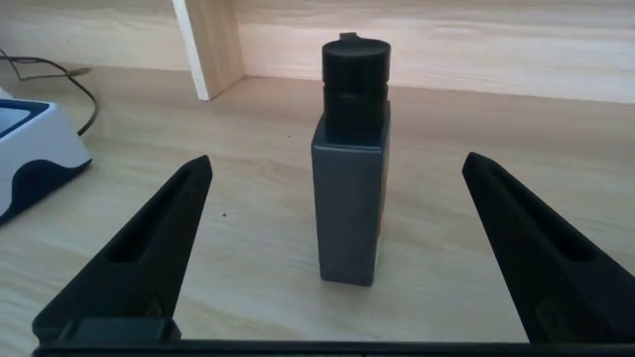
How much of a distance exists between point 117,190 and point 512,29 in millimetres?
446

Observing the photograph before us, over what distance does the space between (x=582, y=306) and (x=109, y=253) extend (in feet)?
0.344

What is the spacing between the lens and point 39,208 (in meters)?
0.277

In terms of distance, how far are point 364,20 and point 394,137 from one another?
17.6 centimetres

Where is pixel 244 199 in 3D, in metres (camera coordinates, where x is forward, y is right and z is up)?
(0.272, -0.058, -0.017)

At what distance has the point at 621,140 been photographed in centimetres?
30.4

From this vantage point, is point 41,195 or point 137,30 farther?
point 137,30

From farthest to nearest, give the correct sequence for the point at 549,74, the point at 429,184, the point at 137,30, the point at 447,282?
the point at 137,30, the point at 549,74, the point at 429,184, the point at 447,282

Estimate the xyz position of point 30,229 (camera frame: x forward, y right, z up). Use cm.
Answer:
(25.8, -22.7, -4.0)

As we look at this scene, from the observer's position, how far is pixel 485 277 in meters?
0.198

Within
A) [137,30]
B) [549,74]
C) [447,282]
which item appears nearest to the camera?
[447,282]

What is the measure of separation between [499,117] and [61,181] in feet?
1.474

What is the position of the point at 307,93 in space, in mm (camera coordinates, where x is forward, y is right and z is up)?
(440, -10, 117)

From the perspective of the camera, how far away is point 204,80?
43.4 cm

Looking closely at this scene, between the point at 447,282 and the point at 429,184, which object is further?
the point at 429,184

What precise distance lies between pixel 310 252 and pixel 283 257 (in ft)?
0.061

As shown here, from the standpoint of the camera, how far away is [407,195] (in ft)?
0.865

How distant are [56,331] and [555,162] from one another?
1.149 feet

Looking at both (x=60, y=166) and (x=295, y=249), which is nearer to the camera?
(x=295, y=249)

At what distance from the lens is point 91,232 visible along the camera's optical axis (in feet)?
0.824

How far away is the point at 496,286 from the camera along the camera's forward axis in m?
0.193

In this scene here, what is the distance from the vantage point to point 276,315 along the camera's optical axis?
186 mm

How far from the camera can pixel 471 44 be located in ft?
1.264
